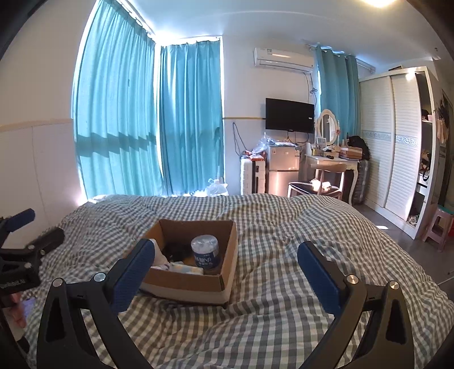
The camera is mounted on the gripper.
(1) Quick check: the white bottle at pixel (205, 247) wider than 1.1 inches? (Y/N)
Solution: Y
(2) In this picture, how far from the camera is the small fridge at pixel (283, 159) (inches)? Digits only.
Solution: 80.4
